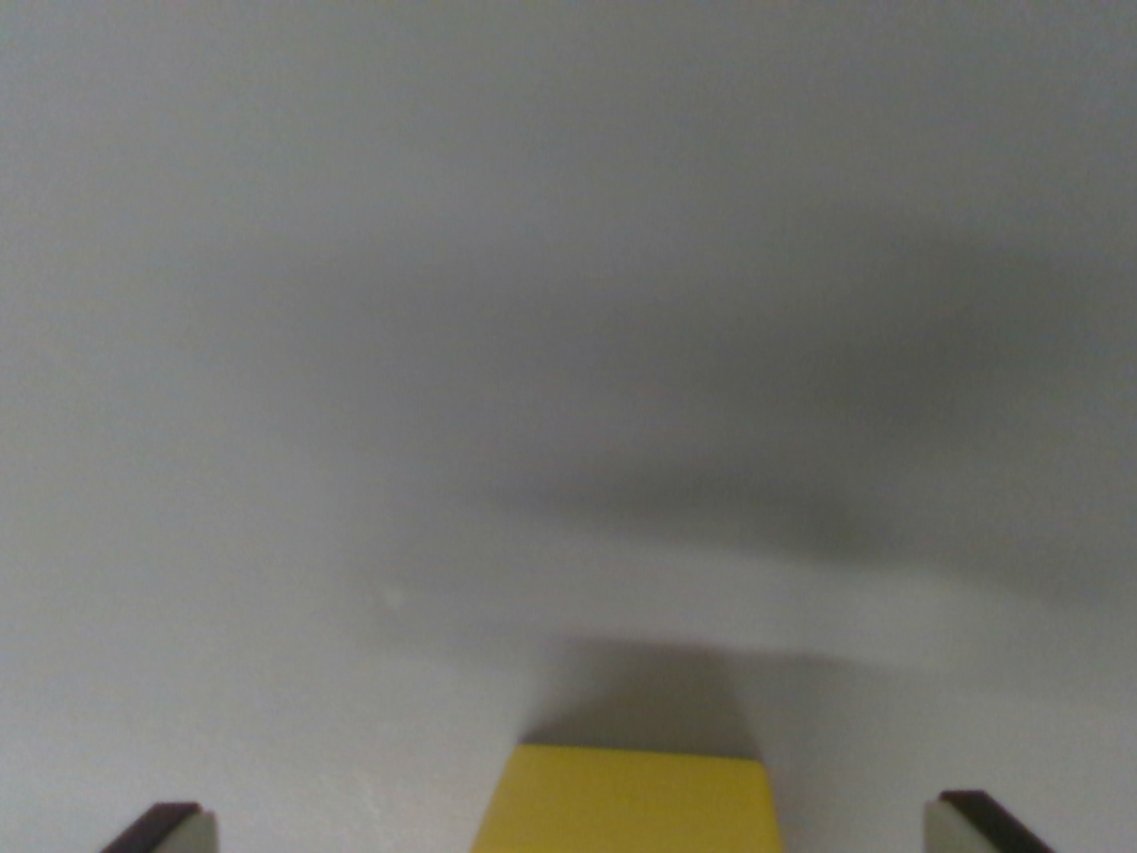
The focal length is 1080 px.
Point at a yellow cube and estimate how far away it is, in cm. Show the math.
Pixel: (562, 798)
Endpoints: (492, 798), (771, 798)
Size in pixels = 771 - 492 = 279 px
Actual size: about 4.4 cm
Depth = focal length * actual size / size in pixels = 1080 * 4.4 / 279 = 17.0 cm
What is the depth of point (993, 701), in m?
0.187
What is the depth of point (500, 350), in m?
0.190
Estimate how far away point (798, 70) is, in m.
0.183
